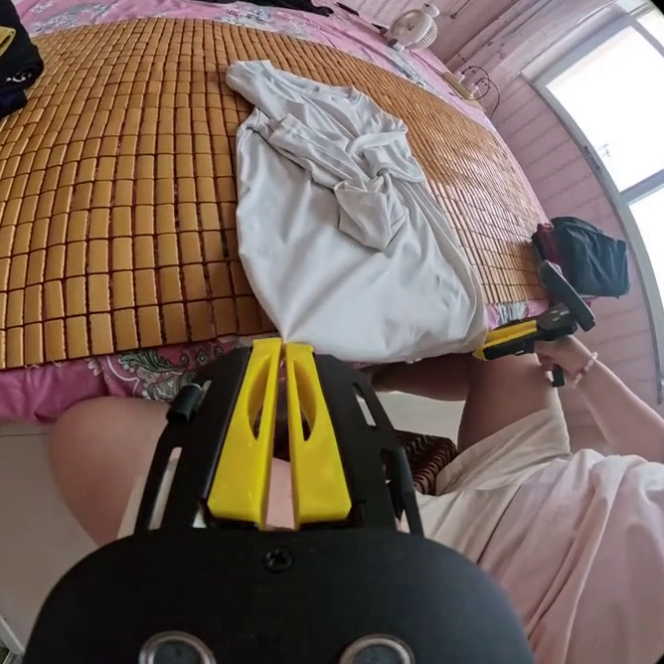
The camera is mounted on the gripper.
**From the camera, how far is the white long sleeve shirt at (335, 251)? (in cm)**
Along the camera's viewing axis, the white long sleeve shirt at (335, 251) is 41.7 centimeters out.

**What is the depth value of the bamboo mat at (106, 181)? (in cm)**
The bamboo mat at (106, 181) sits 27.7 centimeters from the camera.

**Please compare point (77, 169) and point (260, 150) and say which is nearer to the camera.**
Measured from the camera, the closer of point (77, 169) and point (260, 150) is point (77, 169).

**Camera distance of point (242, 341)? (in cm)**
The camera is separated from point (242, 341) by 32.1 centimeters.

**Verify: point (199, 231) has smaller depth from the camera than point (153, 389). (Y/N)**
N

